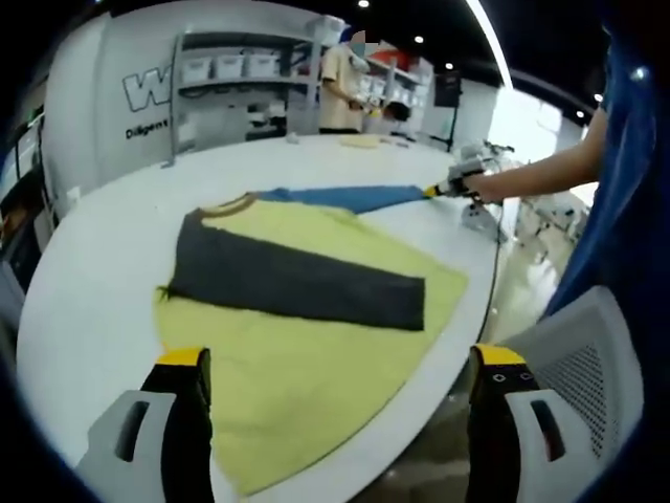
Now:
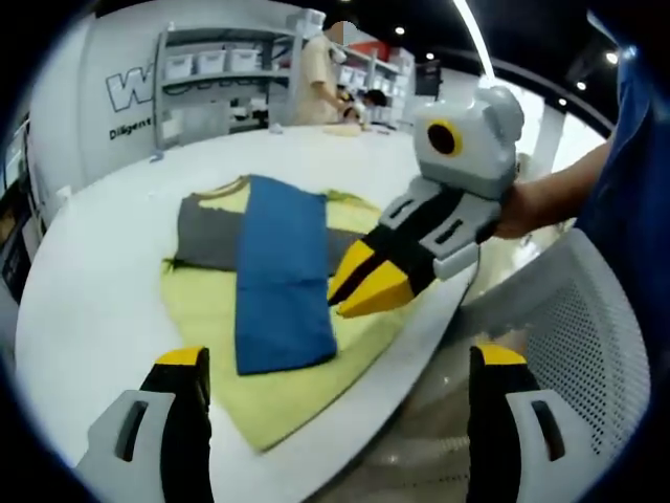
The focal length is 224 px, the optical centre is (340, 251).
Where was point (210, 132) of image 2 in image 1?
[227, 137]
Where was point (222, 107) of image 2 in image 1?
[239, 112]
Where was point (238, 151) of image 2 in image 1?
[251, 161]
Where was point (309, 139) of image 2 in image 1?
[325, 150]
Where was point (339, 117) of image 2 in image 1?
[358, 127]
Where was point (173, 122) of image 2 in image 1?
[189, 125]
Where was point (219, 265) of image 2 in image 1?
[217, 296]
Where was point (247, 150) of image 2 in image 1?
[260, 160]
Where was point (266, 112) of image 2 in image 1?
[284, 119]
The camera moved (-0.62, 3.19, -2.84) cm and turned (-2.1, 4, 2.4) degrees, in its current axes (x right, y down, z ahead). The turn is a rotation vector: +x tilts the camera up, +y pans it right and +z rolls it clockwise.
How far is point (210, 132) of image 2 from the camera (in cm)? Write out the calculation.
In image 1: (227, 137)
Lens distortion: too large to triangulate
Depth by eye ≈ 148.5 cm
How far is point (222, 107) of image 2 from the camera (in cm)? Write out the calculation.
In image 1: (239, 112)
Lens distortion: too large to triangulate
Depth by eye ≈ 141.1 cm
